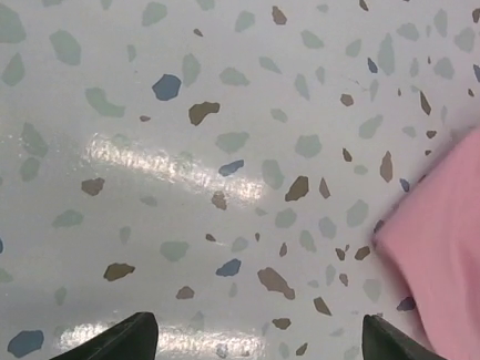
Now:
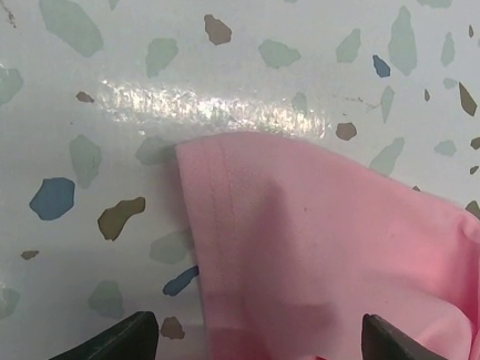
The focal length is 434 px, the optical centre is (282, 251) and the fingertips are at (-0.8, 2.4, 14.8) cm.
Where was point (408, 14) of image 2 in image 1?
[391, 39]
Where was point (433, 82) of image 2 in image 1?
[404, 85]
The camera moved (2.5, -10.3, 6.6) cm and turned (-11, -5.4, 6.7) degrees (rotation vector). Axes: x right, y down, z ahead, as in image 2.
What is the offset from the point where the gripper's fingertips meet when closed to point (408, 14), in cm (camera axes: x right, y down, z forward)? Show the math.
Match in image 1: (391, 39)
Lens distortion: small
With the camera's turn undone = (391, 39) rotated by (11, 5.4, -6.7) degrees = (418, -101)
Disparity in y = -101 − 14 = -115 px
Pixels from centre = -101 − 251 = -352 px
Depth = (focal length × move down − pixels from centre × move ahead) / disparity = (434 × (-10.3) − (-352) × 6.6) / (-115) = (-4470.2 − (-2323.2)) / (-115) = -2147 / (-115) = 18.7 cm
Right of the camera = (x − centre x) × depth / focal length = (408 − 282) × 18.7 / 434 = 5.4 cm
Down from the camera = (y − centre y) × depth / focal length = (14 − 251) × 18.7 / 434 = -10.2 cm
From the fingertips = (right, down, depth) − fingertips = (5.4, -10.2, 18.7) − (-0.8, 2.4, 14.8) = (6.2, -12.6, 3.9) cm
Between the fingers? no
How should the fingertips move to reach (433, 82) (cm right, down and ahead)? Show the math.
Match in image 1: (404, 85)
Lens distortion: small
With the camera's turn undone = (404, 85) rotated by (11, 5.4, -6.7) degrees = (437, -45)
Disparity in y = -45 − 82 = -127 px
Pixels from centre = -45 − 251 = -296 px
Depth = (focal length × move down − pixels from centre × move ahead) / disparity = (434 × (-10.3) − (-296) × 6.6) / (-127) = (-4470.2 − (-1953.6)) / (-127) = -2516.6 / (-127) = 19.8 cm
Right of the camera = (x − centre x) × depth / focal length = (433 − 282) × 19.8 / 434 = 6.9 cm
Down from the camera = (y − centre y) × depth / focal length = (82 − 251) × 19.8 / 434 = -7.7 cm
From the fingertips = (right, down, depth) − fingertips = (6.9, -7.7, 19.8) − (-0.8, 2.4, 14.8) = (7.7, -10.1, 5.0) cm
Between the fingers? no
